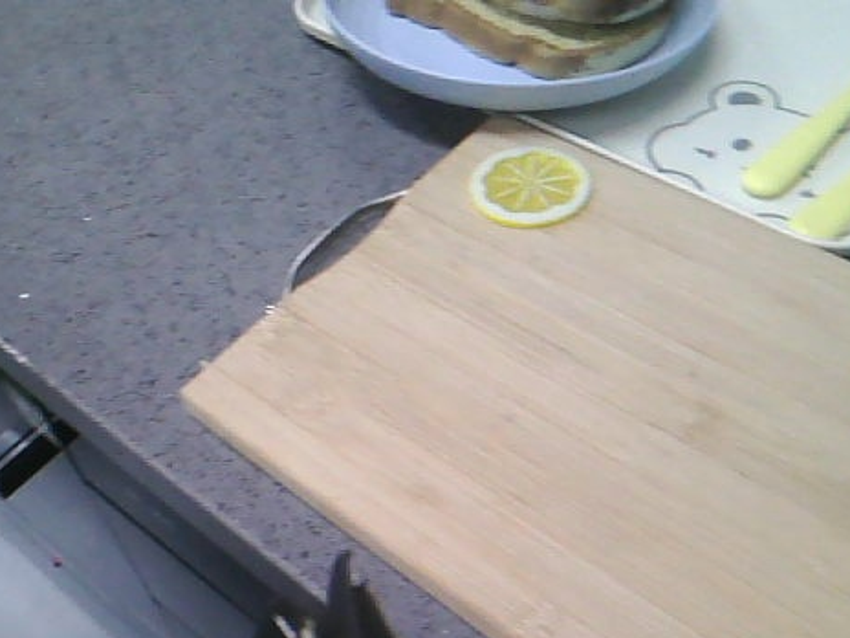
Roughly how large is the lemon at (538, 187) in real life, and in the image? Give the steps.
Actual span: about 5.8 cm
Opposite edges: (469, 187), (590, 187)
Apparent span = 590 - 469 = 121 px
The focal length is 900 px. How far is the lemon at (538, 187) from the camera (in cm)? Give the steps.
Distance from the camera = focal length * actual span / apparent span = 900 * 5.8 / 121 = 43.1 cm
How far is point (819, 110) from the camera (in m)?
0.47
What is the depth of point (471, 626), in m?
0.34
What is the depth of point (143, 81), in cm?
56.8
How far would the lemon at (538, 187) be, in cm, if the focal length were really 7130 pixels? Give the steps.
Distance from the camera = focal length * actual span / apparent span = 7130 * 5.8 / 121 = 341.8 cm
